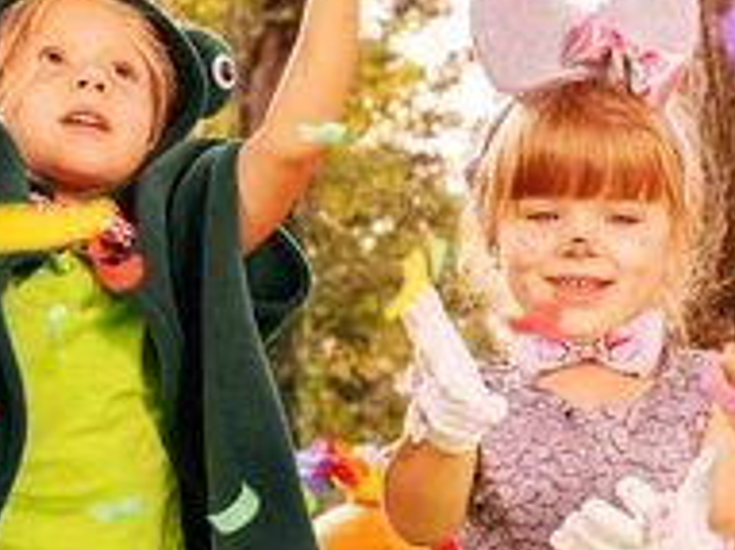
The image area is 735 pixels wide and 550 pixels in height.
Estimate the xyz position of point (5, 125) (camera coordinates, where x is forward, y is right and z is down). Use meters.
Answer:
(3.55, -0.49, -0.20)

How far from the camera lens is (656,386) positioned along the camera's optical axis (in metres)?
3.50

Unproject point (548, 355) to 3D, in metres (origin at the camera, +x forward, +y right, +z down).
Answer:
(3.48, 0.24, 0.11)

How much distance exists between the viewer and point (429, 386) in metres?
3.13

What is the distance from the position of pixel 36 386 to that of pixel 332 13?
63cm

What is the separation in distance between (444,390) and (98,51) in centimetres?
76

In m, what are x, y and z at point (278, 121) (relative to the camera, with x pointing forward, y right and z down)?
(3.54, -0.12, -0.21)

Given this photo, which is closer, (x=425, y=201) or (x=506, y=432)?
(x=506, y=432)

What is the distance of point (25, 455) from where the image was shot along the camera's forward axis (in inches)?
137

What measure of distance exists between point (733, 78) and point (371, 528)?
2.00 meters

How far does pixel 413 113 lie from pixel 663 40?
1547cm

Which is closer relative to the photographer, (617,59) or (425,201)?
(617,59)

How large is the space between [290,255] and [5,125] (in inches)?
19.5

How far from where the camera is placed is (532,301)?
3.31 metres

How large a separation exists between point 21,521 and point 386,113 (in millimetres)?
13589

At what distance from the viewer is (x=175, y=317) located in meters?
3.55

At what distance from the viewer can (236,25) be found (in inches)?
482

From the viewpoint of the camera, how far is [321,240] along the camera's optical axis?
16.9m

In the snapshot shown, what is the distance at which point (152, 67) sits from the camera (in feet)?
11.8

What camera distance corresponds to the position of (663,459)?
11.2ft

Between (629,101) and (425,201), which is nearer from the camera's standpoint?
(629,101)
